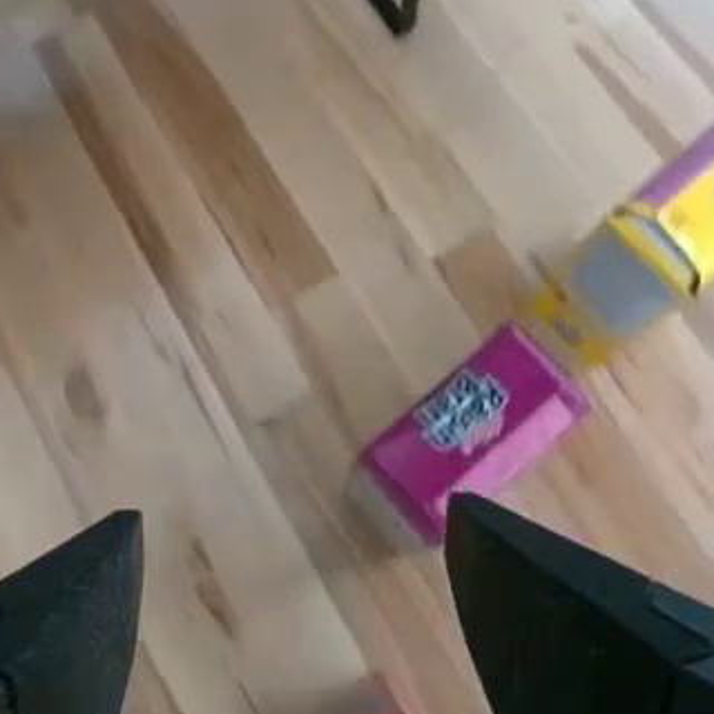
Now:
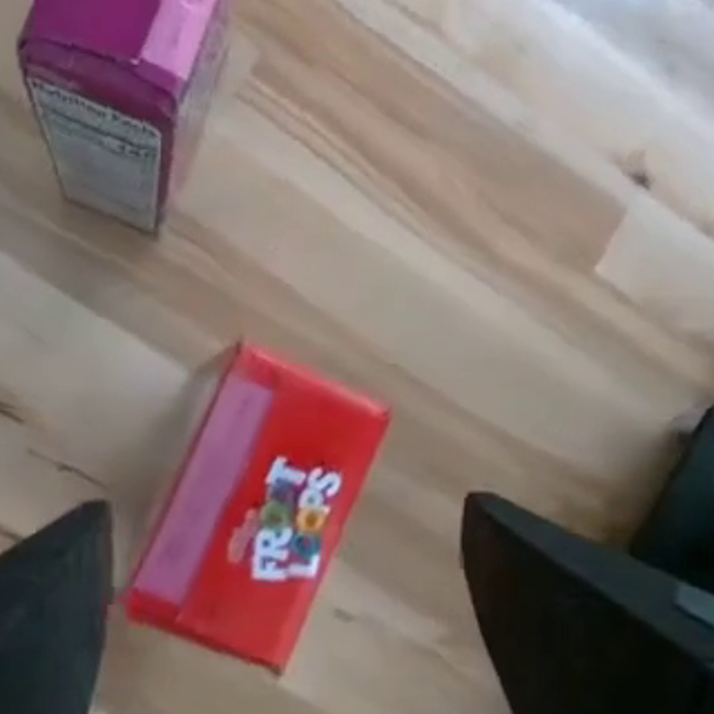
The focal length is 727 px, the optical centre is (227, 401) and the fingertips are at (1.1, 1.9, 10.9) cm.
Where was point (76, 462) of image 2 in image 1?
[251, 689]
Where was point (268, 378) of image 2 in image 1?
out of view
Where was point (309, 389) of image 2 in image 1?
out of view
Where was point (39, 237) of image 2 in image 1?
[312, 511]
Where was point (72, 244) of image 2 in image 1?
[332, 527]
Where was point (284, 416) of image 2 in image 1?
out of view
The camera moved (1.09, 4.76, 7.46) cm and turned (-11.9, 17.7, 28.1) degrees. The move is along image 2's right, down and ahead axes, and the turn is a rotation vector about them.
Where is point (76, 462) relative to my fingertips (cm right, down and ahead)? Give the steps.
Match in image 1: (251, 689)
Lens distortion: small
Without the rotation = (251, 689) rotated by (11.9, -17.7, -28.1) degrees = (129, 543)
Parallax in y = 543 - 462 = 81 px
Pixels from centre = 543 - 401 = 142 px
Depth = (focal length · move down - pixels from centre · move ahead) / parallax = (727 · 4.76 - 142 · 7.46) / 81 = (3460.52 - 1059.32) / 81 = 2401.2 / 81 = 29.6 cm
Right of the camera = (x - centre x) · depth / focal length = (76 - 227) · 29.6 / 727 = -6.1 cm
Down from the camera = (y - centre y) · depth / focal length = (462 - 401) · 29.6 / 727 = 2.5 cm
Offset = (right, down, depth) - fingertips = (-6.1, 2.5, 29.6) - (1.1, 1.9, 10.9) = (-7.2, 0.6, 18.7) cm
If I closed now, would that point be between the fingertips? no
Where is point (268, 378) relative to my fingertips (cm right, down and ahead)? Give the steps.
Match in image 1: out of view, so can't triangulate
Depth by eye ≈ 18.3 cm
Right of the camera = (x - centre x) · depth / focal length = (268 - 227) · 18.3 / 727 = 1.0 cm
Down from the camera = (y - centre y) · depth / focal length = (378 - 401) · 18.3 / 727 = -0.6 cm
Offset = (right, down, depth) - fingertips = (1.0, -0.6, 18.3) - (1.1, 1.9, 10.9) = (-0.1, -2.5, 7.4) cm
If I closed now, would that point be between the fingertips? no
